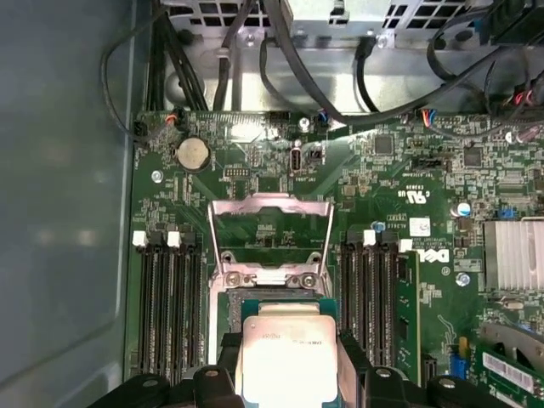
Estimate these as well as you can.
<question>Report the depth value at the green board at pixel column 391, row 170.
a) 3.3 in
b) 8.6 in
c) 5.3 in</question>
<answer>b</answer>
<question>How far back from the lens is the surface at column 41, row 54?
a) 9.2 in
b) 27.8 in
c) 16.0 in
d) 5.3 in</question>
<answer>d</answer>
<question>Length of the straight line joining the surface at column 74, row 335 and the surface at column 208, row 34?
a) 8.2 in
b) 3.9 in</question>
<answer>a</answer>
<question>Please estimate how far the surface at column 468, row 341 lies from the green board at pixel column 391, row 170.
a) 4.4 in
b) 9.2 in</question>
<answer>a</answer>
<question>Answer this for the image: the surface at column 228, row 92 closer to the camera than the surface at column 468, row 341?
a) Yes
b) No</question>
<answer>b</answer>
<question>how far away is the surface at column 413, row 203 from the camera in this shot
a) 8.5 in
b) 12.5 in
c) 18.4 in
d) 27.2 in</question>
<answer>a</answer>
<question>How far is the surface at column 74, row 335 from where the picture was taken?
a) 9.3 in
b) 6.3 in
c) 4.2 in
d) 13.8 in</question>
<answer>b</answer>
